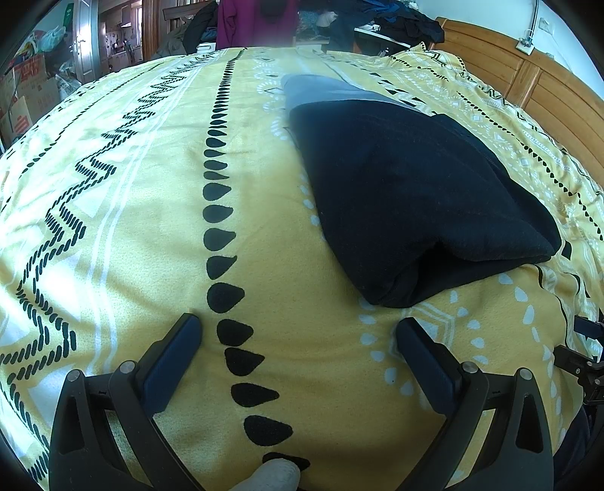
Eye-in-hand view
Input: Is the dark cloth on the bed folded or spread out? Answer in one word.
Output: Folded
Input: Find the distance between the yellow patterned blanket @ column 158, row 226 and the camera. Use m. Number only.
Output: 0.120
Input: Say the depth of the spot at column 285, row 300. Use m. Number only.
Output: 0.106
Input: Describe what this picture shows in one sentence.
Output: A gripper is held over a bed with a yellow patterned cover, on which a dark piece of fabric is lying.
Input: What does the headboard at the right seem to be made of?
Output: It seems to be made of wood.
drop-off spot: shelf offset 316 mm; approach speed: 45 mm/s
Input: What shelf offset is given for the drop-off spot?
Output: 316 mm
